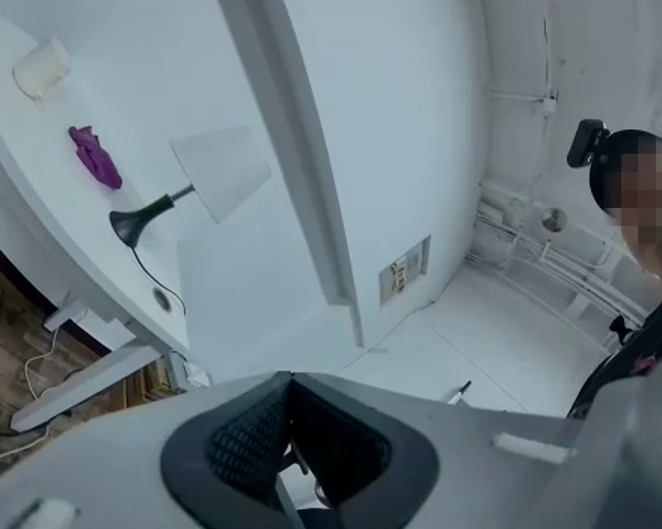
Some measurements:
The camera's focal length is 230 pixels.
Between point (251,359) and point (450,294), which is further from where the shot was taken?
Answer: Point (450,294)
Between point (477,374) and point (239,279), which is further from where the shot was taken?
Answer: Point (477,374)
Between point (296,89) and point (404,247), which is further from where the shot was taken?
Answer: Point (404,247)
what is distance of point (291,360) to the camera
Answer: 1.69 meters
